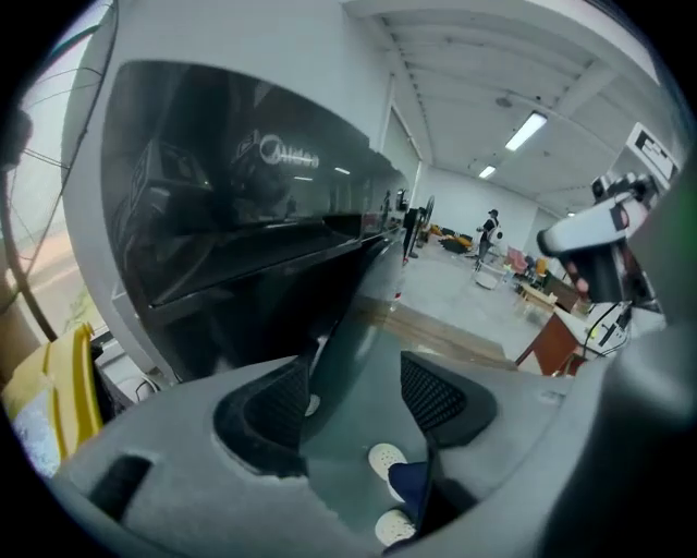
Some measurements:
[request] For this image, determine the depth of the spot at pixel column 459, row 197.
[reply] About 15.3 feet.
[request] How far does the camera sit from the spot at pixel column 415, row 311?
[reply] About 5.4 feet.
[request] Tell me how far it is between the spot at pixel column 479, row 343 and the spot at pixel column 415, row 311.
[reply] About 2.3 feet.
[request] What's the difference between how far the spot at pixel column 406, row 167 is and how far the spot at pixel column 479, row 343 is from the camera?
[reply] About 6.6 feet.
[request] Which is farther out, the spot at pixel column 448, row 303 or the spot at pixel column 484, row 274?
[reply] The spot at pixel column 484, row 274.
[request] does the camera sit more than 6 feet from the spot at pixel column 427, row 251
[reply] Yes.
